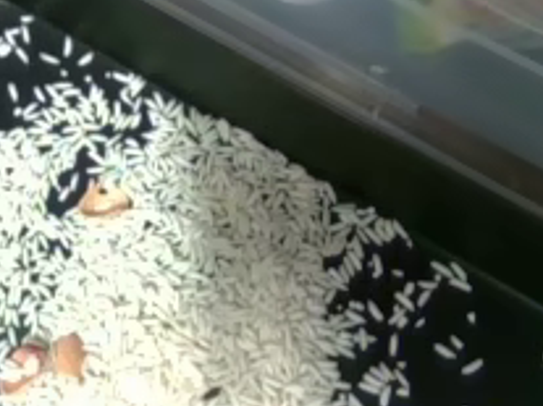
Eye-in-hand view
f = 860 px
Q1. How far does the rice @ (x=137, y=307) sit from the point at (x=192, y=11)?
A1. Around 9.6 centimetres.

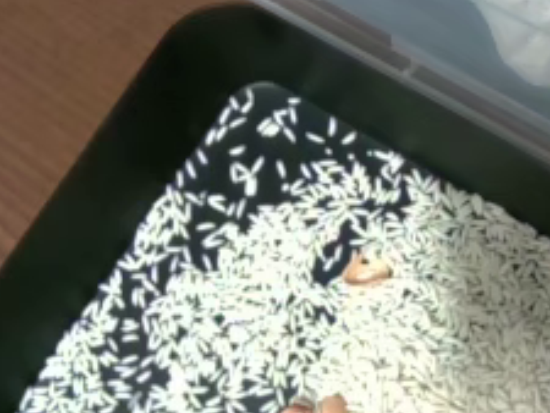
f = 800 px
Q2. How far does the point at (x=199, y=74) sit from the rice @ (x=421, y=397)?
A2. Around 13.3 centimetres.

